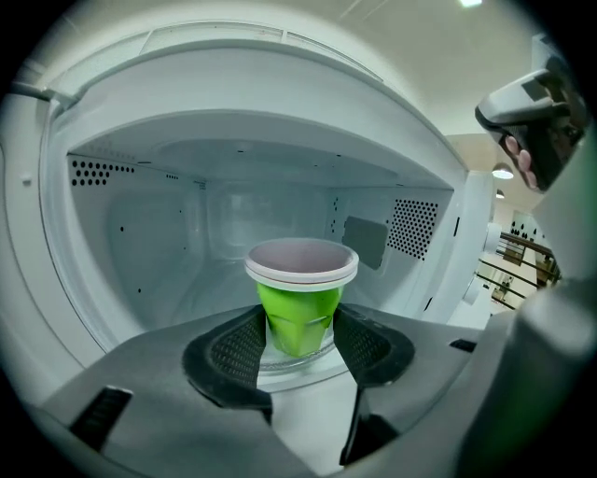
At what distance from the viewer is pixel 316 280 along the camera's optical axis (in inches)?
2.39

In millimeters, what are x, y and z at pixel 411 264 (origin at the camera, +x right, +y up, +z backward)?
(154, -40, -159)

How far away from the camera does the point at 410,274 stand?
0.524ft

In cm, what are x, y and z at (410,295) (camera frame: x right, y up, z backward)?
(15.5, -8.3, -15.5)

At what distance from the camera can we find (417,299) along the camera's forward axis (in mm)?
145

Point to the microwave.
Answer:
(139, 232)

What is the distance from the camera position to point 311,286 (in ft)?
0.198

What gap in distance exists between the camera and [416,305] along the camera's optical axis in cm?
14.5

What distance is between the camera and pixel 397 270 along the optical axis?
0.593ft

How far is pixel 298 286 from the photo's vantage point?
61mm

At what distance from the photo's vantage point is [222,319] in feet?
0.217

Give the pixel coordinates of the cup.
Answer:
(300,312)
